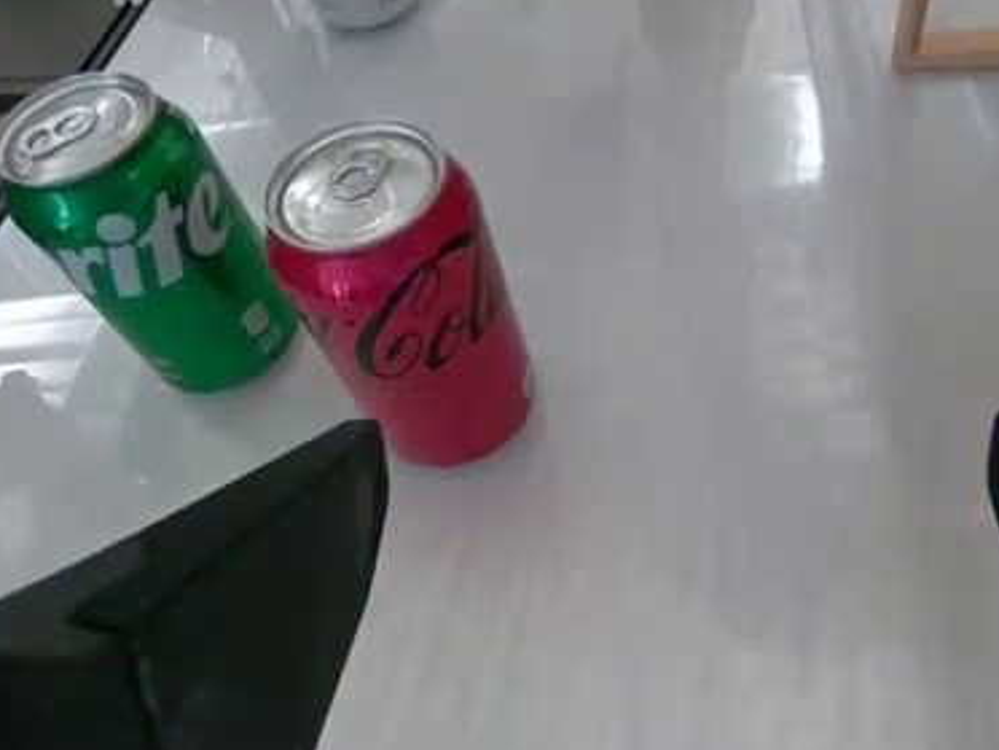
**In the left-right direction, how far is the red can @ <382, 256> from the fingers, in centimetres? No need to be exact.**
7 centimetres left, approximately.

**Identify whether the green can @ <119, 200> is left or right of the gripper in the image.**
Going by the photo, left.

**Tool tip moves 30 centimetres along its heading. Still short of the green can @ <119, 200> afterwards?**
Nope.

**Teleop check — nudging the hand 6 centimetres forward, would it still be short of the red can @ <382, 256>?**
Yep.

